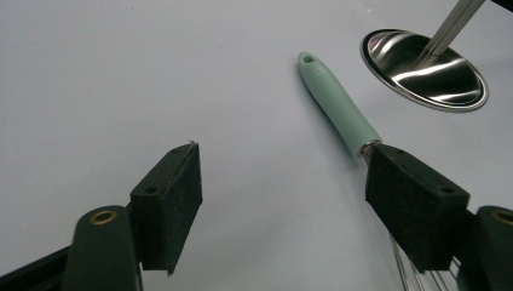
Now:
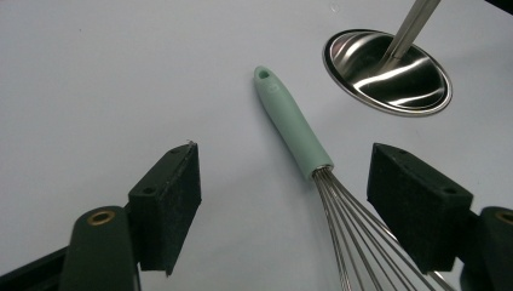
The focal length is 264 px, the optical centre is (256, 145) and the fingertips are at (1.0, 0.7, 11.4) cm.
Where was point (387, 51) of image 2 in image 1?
[426, 48]
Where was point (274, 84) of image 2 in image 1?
[320, 67]
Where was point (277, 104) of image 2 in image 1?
[324, 85]
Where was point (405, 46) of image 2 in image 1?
[444, 45]
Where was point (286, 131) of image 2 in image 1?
[332, 109]
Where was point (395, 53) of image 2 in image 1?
[433, 51]
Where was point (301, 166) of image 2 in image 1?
[348, 142]
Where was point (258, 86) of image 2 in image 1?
[302, 70]
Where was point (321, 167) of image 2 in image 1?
[369, 143]
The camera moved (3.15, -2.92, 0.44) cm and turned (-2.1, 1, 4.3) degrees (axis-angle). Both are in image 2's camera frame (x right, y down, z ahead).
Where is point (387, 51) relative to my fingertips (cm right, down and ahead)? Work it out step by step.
In image 1: (426, 48)
Lens distortion: small
With the camera's turn undone = (426, 48) rotated by (2.1, -1, -4.3) degrees = (414, 26)
Shift in x = 414 - 387 = 27 px
Pixels from centre = 414 - 256 = 158 px
Depth = (focal length · move right - pixels from centre · move ahead) / shift = (264 · 3.15 - 158 · 0.44) / 27 = (831.6 - 69.52) / 27 = 762.08 / 27 = 28.2 cm
Right of the camera ≈ 14.1 cm
Down from the camera ≈ -10.2 cm
Offset = (right, down, depth) - fingertips = (14.1, -10.2, 28.2) - (1.0, 0.7, 11.4) = (13.1, -10.9, 16.8) cm
Between the fingers? no
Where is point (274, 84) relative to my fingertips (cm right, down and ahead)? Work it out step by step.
In image 1: (320, 67)
Lens distortion: small
With the camera's turn undone = (320, 67) rotated by (2.1, -1, -4.3) degrees = (309, 52)
Shift in x = 309 - 274 = 35 px
Pixels from centre = 309 - 256 = 53 px
Depth = (focal length · move right - pixels from centre · move ahead) / shift = (264 · 3.15 - 53 · 0.44) / 35 = (831.6 - 23.32) / 35 = 808.28 / 35 = 23.1 cm
Right of the camera = (x - centre x) · depth / focal length = (274 - 256) · 23.1 / 264 = 1.6 cm
Down from the camera = (y - centre y) · depth / focal length = (84 - 145) · 23.1 / 264 = -5.3 cm
Offset = (right, down, depth) - fingertips = (1.6, -5.3, 23.1) - (1.0, 0.7, 11.4) = (0.6, -6.0, 11.7) cm
Between the fingers? no
